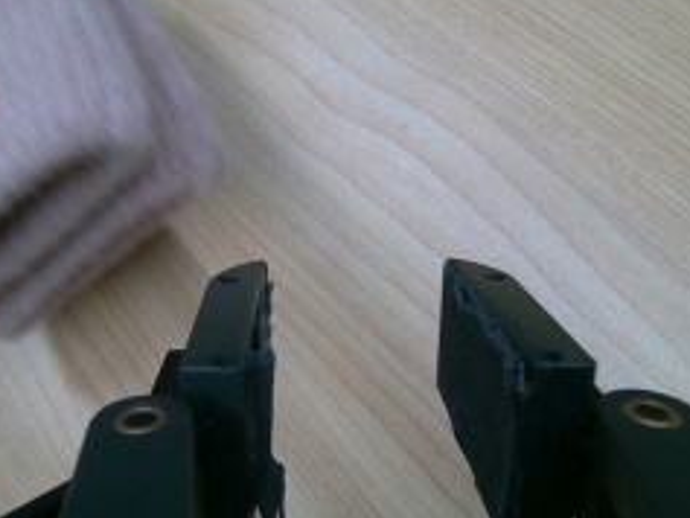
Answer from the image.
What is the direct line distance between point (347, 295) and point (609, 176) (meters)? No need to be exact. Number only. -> 0.08
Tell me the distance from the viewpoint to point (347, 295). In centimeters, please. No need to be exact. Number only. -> 18
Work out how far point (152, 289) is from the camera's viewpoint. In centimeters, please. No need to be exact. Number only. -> 18
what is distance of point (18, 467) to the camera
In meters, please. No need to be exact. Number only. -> 0.16
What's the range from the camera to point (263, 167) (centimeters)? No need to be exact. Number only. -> 19
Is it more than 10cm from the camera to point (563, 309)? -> Yes.
